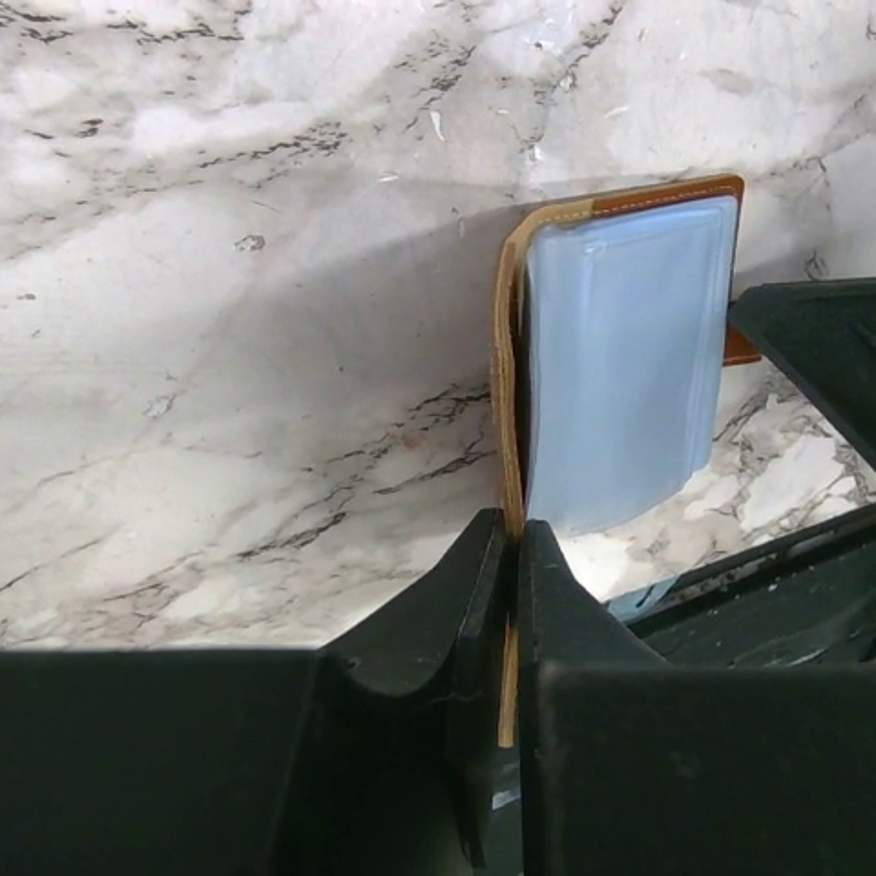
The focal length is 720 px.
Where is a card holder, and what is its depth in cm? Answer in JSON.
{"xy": [614, 345], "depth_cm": 19.0}
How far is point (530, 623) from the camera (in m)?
0.089
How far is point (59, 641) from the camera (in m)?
0.180
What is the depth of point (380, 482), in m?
0.205
